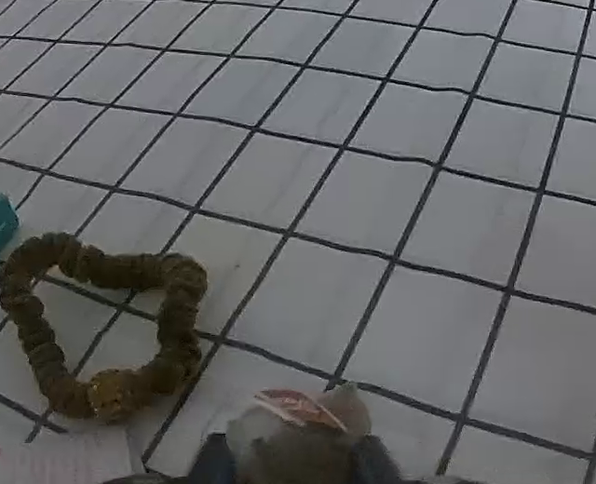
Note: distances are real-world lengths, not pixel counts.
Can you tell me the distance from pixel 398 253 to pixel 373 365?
0.141 feet

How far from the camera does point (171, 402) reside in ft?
0.639

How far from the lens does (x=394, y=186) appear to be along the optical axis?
0.802ft

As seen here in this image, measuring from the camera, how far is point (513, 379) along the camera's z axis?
0.611ft

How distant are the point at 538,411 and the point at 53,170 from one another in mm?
212

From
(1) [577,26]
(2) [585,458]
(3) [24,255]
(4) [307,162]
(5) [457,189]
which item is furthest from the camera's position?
(1) [577,26]

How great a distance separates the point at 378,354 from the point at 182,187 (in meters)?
0.105

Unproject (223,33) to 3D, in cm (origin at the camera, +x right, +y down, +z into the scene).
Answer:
(-3.7, -10.5, 33.6)

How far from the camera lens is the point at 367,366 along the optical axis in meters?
0.196

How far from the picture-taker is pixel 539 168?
24.1 centimetres

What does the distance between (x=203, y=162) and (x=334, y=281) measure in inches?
3.21

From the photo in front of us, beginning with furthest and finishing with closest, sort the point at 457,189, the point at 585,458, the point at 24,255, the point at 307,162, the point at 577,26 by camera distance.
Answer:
the point at 577,26 → the point at 307,162 → the point at 457,189 → the point at 24,255 → the point at 585,458

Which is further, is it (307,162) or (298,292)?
(307,162)

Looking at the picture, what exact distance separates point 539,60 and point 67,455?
24.5 centimetres

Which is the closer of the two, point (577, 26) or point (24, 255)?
point (24, 255)

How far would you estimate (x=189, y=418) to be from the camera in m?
0.191

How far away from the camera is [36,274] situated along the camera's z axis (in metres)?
0.219

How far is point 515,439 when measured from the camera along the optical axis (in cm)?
17.3

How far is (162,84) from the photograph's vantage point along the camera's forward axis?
1.023 feet

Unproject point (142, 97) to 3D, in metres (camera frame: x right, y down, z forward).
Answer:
(-0.070, -0.066, 0.306)

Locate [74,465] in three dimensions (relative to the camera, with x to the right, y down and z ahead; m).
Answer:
(-0.064, 0.063, 0.183)

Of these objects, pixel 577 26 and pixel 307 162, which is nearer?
pixel 307 162

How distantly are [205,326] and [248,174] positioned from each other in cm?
6.9
